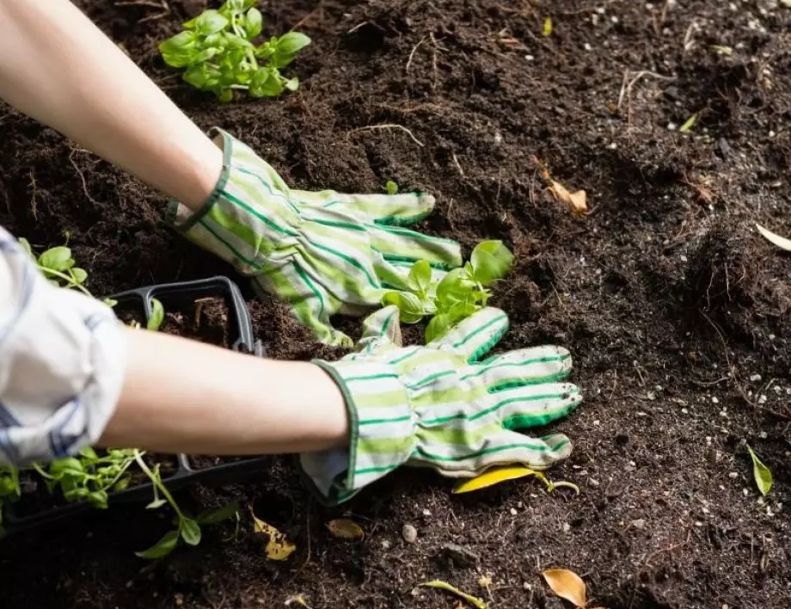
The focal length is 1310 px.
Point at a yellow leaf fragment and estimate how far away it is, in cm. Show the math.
Location: (493, 478)
Edge pixels: (453, 489), (534, 470)
Apparent size = √((534 − 453)² + (489 − 470)²) = 83 px
True size ≈ 6.5 cm
Distance from the camera = focal length × true size / apparent size = 1310 × 6.5 / 83 = 102.6 cm
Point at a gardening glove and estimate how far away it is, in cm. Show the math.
Location: (312, 240)
Edge pixels: (175, 201), (441, 276)
Apparent size = √((441 − 175)² + (276 − 201)²) = 276 px
True size ≈ 22.9 cm
Distance from the camera = focal length × true size / apparent size = 1310 × 22.9 / 276 = 108.7 cm
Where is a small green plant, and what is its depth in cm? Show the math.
Location: (450, 289)
Edge pixels: (401, 316), (512, 255)
Apparent size = √((512 − 401)² + (316 − 255)²) = 127 px
True size ≈ 10.7 cm
Distance from the camera = focal length × true size / apparent size = 1310 × 10.7 / 127 = 110.4 cm
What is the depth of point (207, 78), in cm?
117.5
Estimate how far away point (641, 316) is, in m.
1.11
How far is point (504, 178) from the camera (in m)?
1.17
